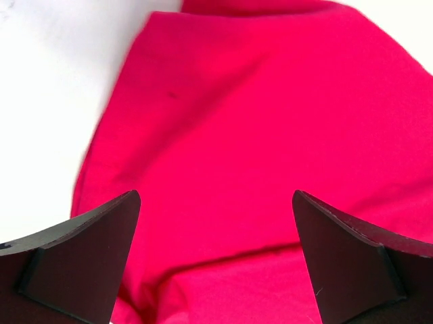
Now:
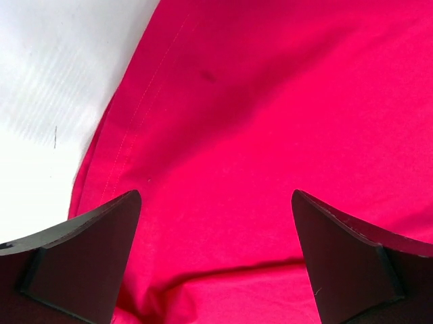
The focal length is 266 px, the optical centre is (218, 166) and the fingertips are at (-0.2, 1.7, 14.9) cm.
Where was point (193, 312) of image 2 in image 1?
[184, 303]
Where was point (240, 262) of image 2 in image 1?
[222, 253]
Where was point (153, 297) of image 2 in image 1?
[147, 291]
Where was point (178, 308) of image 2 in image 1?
[169, 297]
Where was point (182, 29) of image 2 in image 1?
[153, 54]
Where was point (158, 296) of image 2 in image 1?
[152, 291]
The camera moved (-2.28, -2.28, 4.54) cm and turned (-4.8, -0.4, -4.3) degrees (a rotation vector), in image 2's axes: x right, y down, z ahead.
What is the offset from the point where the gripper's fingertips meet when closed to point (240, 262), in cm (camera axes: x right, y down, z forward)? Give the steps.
Same point in image 1: (222, 253)
Lens distortion: small
With the camera's turn undone = (222, 253) rotated by (4.8, 0.4, 4.3) degrees = (218, 229)
Parallax in y = 229 − 262 = -33 px
Pixels from centre = 229 − 166 = 63 px
Depth = (focal length × move down − pixels from centre × move ahead) ÷ parallax = (266 × (-2.28) − 63 × 4.54) ÷ (-33) = (-606.48 − 286.02) ÷ (-33) = -892.5 ÷ (-33) = 27.0 cm
Right of the camera = (x − centre x) × depth ÷ focal length = (240 − 218) × 27.0 ÷ 266 = 2.2 cm
Down from the camera = (y − centre y) × depth ÷ focal length = (262 − 166) × 27.0 ÷ 266 = 9.7 cm
From the fingertips = (right, down, depth) − fingertips = (2.2, 9.7, 27.0) − (-0.2, 1.7, 14.9) = (2.4, 8.0, 12.1) cm
Is that point where the fingertips would close? no
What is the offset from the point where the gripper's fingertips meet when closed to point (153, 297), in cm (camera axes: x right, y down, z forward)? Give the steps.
Same point in image 1: (147, 291)
Lens distortion: small
With the camera's turn undone = (147, 291) rotated by (4.8, 0.4, 4.3) degrees = (143, 259)
Parallax in y = 259 − 297 = -38 px
Pixels from centre = 259 − 166 = 93 px
Depth = (focal length × move down − pixels from centre × move ahead) ÷ parallax = (266 × (-2.28) − 93 × 4.54) ÷ (-38) = (-606.48 − 422.22) ÷ (-38) = -1028.7 ÷ (-38) = 27.1 cm
Right of the camera ≈ -6.7 cm
Down from the camera ≈ 13.5 cm
From the fingertips = (right, down, depth) − fingertips = (-6.7, 13.5, 27.1) − (-0.2, 1.7, 14.9) = (-6.5, 11.8, 12.2) cm
Is that point where the fingertips would close? no
